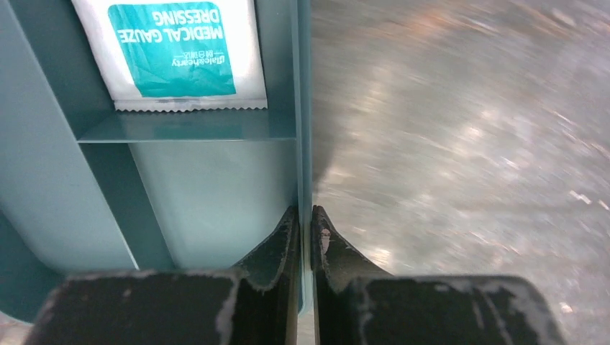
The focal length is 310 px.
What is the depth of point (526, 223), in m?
0.17
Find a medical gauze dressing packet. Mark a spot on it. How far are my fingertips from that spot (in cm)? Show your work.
Where the fingertips would meet: at (305, 212), depth ≈ 14.9 cm
Medical gauze dressing packet: at (173, 54), depth ≈ 11.4 cm
Ahead = object depth - fingertip depth = 11.4 - 14.9 = -3.5 cm
Right of the fingertips ≈ -4.8 cm
Down from the fingertips ≈ -6.2 cm
Total distance = √(ahead² + right² + down²) = √((-3.5)² + (-4.8)² + (-6.2)²) = 8.6 cm
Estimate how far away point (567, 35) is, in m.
0.12
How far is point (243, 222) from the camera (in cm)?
16.3
